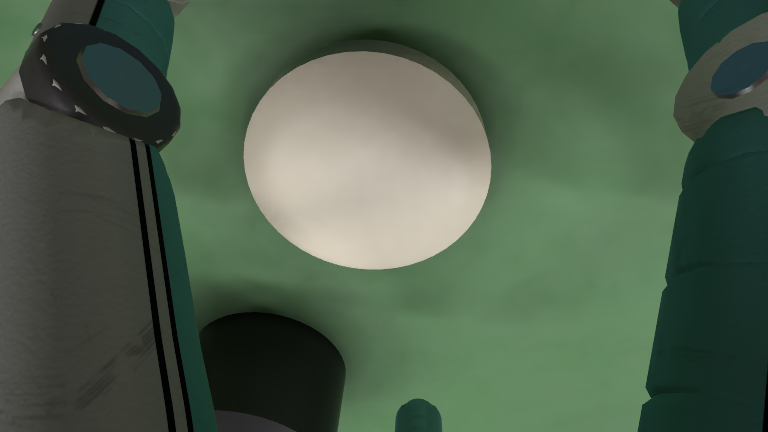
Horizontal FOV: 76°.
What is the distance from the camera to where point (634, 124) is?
0.168 metres

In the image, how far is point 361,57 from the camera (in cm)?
14.6

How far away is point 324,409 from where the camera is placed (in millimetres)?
214

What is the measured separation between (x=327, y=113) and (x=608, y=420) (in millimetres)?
228

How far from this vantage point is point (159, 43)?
7.3cm

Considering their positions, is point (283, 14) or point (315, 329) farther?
point (315, 329)

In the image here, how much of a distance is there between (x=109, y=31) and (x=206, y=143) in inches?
4.76

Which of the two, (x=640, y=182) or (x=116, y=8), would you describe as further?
(x=640, y=182)

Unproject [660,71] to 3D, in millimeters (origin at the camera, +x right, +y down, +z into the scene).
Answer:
(89, -46, 157)

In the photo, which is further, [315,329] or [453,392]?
[453,392]

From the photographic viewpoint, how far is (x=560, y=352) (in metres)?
0.235

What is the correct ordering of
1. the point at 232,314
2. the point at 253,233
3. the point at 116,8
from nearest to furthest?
the point at 116,8 → the point at 253,233 → the point at 232,314

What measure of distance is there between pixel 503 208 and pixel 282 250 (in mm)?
94

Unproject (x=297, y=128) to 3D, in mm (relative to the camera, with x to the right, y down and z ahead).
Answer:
(-27, -28, 155)

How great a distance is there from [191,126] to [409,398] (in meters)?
0.177

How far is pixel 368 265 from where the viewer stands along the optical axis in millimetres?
189

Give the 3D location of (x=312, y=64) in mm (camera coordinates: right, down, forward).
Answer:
(-22, -46, 149)

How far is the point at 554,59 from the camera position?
0.157 meters

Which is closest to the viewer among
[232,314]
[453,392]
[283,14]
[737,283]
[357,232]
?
[737,283]

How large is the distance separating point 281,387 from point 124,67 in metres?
0.168

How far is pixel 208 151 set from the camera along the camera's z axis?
0.184 m

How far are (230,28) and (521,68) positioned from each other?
0.312 feet

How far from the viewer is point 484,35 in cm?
15.4
